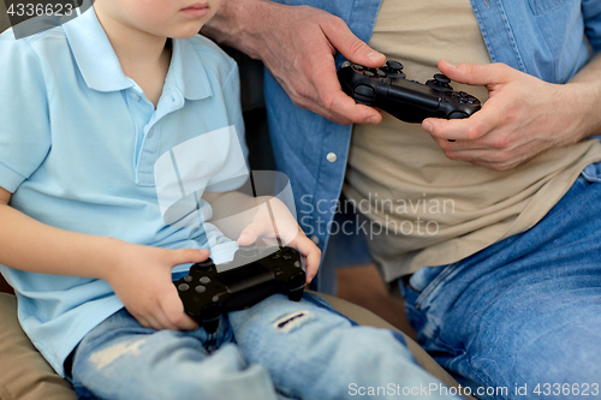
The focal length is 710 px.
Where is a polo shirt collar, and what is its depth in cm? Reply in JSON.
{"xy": [111, 69], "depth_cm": 70.8}
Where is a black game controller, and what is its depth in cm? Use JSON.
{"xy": [405, 93], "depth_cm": 76.1}
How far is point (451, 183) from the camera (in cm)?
86.5
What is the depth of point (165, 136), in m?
0.744
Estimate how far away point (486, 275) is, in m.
0.843
